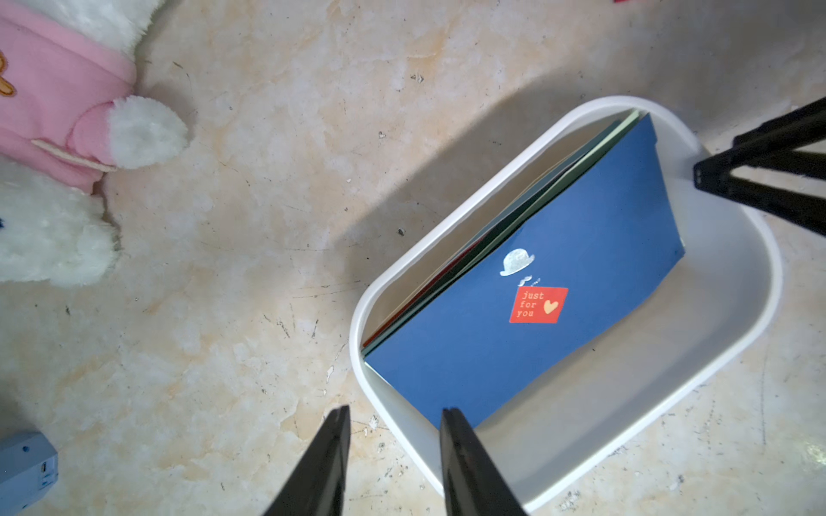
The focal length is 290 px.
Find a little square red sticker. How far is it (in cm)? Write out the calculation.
Location: (538, 305)
Opposite edges: (538, 323), (539, 287)
Size in the image = √((539 - 538)² + (323 - 287)²) = 36 px
Physical size ≈ 2.5 cm
Distance from the camera = focal length · physical size / size in the image = 290 · 2.5 / 36 = 20.1 cm
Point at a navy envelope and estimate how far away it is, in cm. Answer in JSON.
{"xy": [580, 224], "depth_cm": 18.7}
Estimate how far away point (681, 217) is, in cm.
18.9
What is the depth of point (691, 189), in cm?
17.3
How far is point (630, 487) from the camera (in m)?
0.232
